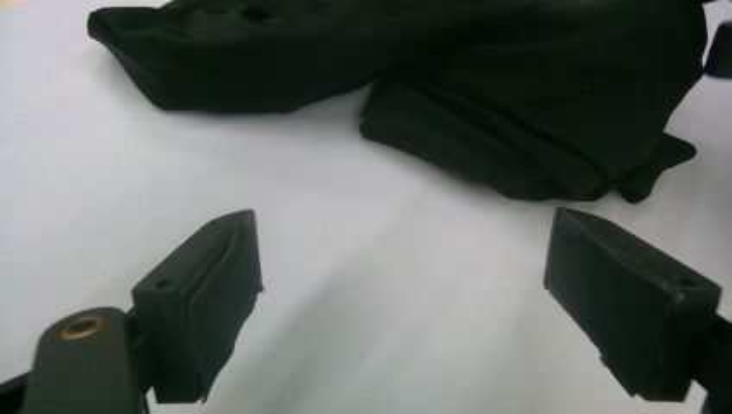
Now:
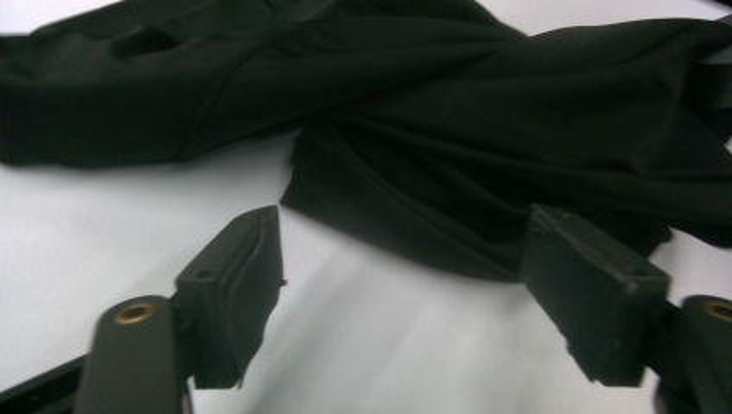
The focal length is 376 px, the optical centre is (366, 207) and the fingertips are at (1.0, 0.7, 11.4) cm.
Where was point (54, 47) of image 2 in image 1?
[190, 18]
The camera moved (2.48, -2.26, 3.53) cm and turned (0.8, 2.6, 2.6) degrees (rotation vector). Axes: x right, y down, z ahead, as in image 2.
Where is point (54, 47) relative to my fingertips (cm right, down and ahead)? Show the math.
In image 1: (190, 18)
Lens distortion: small
Corrected for the turn = (190, 18) rotated by (-0.8, -2.6, -2.6) degrees = (162, 29)
Disparity in x = 162 - 54 = 108 px
Pixels from centre = 162 - 366 = -204 px
Depth = (focal length × move right - pixels from centre × move ahead) / disparity = (376 × 2.48 - (-204) × 3.53) / 108 = (932.48 - (-720.12)) / 108 = 1652.6 / 108 = 15.3 cm
Right of the camera = (x - centre x) × depth / focal length = (54 - 366) × 15.3 / 376 = -12.7 cm
Down from the camera = (y - centre y) × depth / focal length = (47 - 207) × 15.3 / 376 = -6.5 cm
From the fingertips = (right, down, depth) - fingertips = (-12.7, -6.5, 15.3) - (1.0, 0.7, 11.4) = (-13.7, -7.2, 3.9) cm
Between the fingers? no
